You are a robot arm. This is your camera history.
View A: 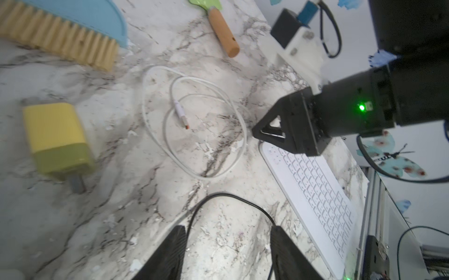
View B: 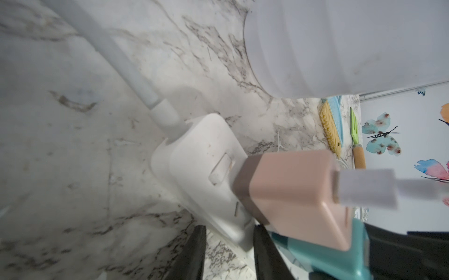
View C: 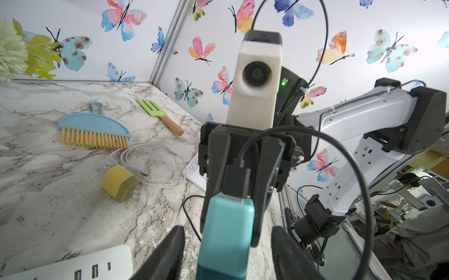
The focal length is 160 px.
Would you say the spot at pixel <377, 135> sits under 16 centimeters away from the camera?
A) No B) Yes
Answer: A
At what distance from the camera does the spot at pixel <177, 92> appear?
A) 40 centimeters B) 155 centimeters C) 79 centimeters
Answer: C
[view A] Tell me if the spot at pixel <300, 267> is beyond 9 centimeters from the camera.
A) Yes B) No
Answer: B
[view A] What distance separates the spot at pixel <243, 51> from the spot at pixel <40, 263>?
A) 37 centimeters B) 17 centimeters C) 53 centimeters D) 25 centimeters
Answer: A
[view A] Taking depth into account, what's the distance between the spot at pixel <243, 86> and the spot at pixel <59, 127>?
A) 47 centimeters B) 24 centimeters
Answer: B
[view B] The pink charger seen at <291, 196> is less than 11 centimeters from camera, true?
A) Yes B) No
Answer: A
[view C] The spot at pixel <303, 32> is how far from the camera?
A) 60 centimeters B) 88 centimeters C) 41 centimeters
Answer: A
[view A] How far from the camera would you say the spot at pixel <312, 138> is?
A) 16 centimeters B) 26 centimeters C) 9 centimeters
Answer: A
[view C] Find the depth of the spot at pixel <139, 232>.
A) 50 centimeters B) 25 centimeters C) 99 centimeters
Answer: B
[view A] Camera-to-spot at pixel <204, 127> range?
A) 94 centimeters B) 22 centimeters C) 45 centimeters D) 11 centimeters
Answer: B
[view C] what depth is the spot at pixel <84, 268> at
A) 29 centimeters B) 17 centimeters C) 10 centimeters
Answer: B
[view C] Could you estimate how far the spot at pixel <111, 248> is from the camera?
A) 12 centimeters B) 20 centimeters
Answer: B
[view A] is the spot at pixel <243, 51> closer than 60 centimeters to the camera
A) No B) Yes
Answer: B
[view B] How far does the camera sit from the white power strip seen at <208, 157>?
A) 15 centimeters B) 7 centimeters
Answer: B
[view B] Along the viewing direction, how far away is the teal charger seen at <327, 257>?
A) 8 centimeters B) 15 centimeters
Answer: A
